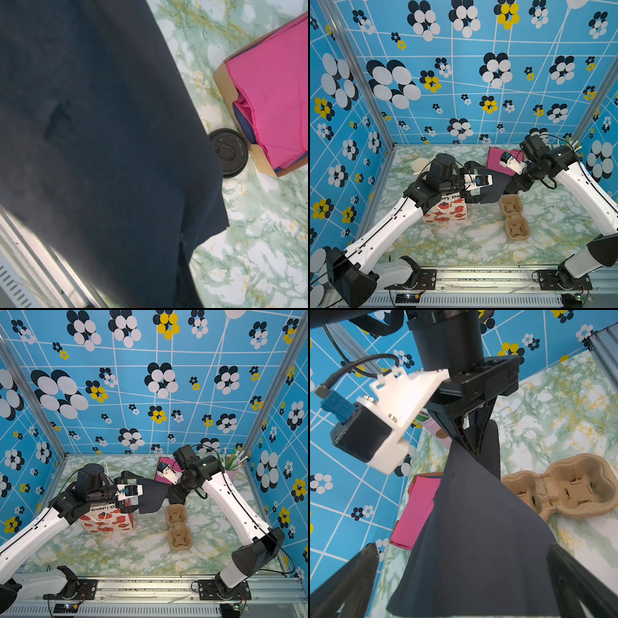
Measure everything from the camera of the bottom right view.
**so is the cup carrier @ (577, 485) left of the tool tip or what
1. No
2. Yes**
1

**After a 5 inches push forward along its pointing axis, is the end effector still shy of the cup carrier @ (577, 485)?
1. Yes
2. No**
1

